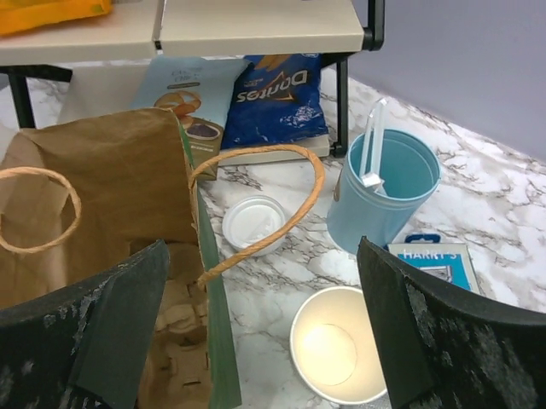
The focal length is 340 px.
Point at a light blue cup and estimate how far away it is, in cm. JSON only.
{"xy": [361, 212], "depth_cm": 40.1}
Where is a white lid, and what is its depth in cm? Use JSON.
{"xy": [257, 216], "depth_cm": 49.6}
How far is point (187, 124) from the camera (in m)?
0.523
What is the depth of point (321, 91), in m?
0.663
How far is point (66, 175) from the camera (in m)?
0.285
